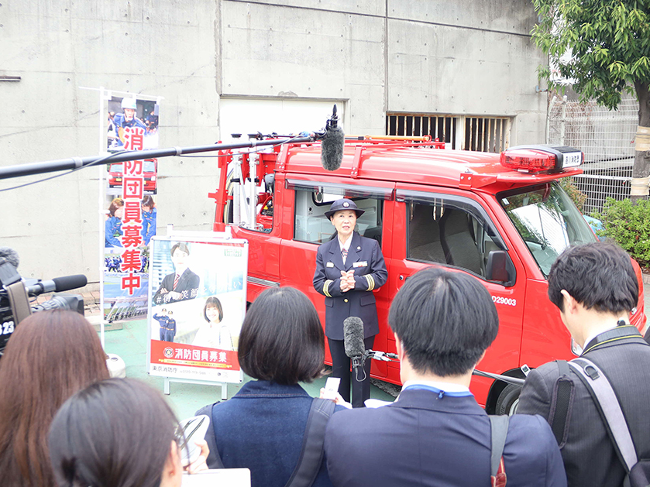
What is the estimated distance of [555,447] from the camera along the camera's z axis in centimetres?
161

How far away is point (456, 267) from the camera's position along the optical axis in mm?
4239

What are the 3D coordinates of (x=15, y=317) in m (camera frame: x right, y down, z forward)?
(-1.34, 0.32, 2.43)

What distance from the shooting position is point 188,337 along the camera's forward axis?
16.7 ft

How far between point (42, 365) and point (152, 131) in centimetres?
485

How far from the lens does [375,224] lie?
4784 mm

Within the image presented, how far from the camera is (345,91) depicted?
9659mm

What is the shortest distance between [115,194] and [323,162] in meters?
3.01

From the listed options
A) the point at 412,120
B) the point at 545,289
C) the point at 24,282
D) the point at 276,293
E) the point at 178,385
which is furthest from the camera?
the point at 412,120

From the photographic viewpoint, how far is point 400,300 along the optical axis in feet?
5.86

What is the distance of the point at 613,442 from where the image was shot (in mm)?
1769

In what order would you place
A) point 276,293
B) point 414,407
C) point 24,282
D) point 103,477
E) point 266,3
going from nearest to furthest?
point 103,477 → point 414,407 → point 276,293 → point 24,282 → point 266,3

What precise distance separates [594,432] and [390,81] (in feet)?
29.5

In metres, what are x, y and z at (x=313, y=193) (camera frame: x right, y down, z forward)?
(-0.11, -0.45, 5.13)

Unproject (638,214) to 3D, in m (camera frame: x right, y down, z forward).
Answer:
(4.70, -0.44, 8.61)

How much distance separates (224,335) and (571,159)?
3.20 meters

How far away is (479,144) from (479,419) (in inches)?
425

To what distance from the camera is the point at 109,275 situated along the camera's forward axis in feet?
19.9

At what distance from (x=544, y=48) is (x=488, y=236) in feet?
22.0

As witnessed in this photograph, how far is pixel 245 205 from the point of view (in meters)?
5.63

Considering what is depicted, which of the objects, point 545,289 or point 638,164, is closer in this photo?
point 545,289

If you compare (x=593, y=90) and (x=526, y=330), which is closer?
(x=526, y=330)

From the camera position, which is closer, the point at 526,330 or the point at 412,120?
the point at 526,330
